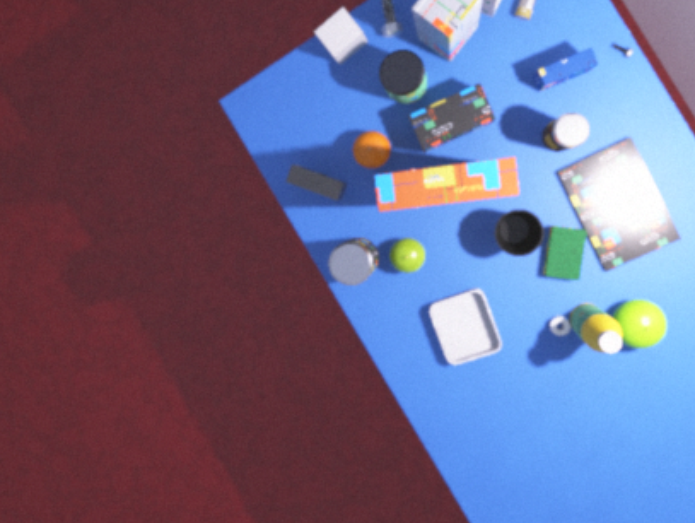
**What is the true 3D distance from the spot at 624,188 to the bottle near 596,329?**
approximately 25.9 cm

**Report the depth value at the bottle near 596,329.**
approximately 102.5 cm

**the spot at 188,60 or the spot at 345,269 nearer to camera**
the spot at 345,269

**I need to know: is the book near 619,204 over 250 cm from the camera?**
no

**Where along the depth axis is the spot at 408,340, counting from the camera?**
approximately 121.7 cm

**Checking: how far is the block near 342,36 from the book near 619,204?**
approximately 54.4 cm

